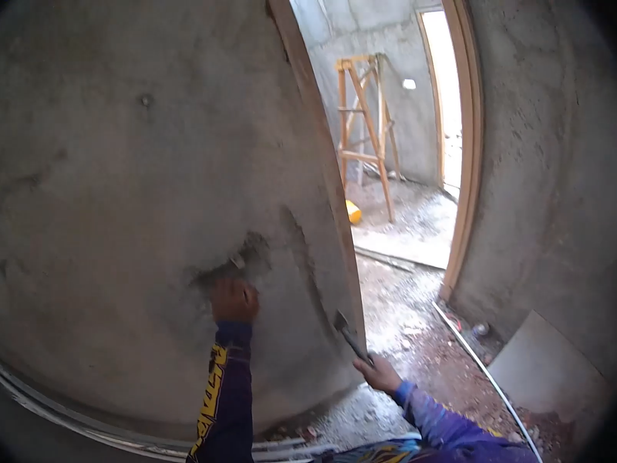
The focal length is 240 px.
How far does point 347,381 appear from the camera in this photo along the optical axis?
3.665 feet

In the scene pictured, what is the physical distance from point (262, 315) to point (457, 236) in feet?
3.818

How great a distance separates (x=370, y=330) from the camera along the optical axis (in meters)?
1.552

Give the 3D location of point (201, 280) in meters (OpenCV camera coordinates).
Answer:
(-0.214, 0.100, 0.438)

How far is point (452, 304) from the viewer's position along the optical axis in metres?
1.365

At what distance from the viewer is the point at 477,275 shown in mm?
1130

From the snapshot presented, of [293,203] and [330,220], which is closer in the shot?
[293,203]

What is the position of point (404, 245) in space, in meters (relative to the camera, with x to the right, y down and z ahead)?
(0.889, 0.133, 2.068)

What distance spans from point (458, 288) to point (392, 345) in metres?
0.571

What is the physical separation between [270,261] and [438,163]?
8.218 feet

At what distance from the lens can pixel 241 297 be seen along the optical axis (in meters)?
0.475

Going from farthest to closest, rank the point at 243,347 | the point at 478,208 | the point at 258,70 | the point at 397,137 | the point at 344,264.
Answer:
the point at 397,137, the point at 478,208, the point at 344,264, the point at 243,347, the point at 258,70

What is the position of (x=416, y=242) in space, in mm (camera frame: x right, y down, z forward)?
(1001, 104, 2037)

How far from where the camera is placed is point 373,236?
7.445ft

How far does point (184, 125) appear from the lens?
29.7 centimetres

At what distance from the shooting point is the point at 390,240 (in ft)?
7.179

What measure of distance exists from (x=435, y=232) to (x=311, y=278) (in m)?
1.898

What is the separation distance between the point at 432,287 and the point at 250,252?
1601 mm

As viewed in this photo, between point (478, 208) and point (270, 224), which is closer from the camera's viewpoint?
point (270, 224)

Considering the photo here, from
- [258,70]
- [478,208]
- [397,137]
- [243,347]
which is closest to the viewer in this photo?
[258,70]

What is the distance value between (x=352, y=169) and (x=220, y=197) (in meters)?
2.889

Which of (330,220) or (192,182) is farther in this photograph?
(330,220)

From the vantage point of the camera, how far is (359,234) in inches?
91.01
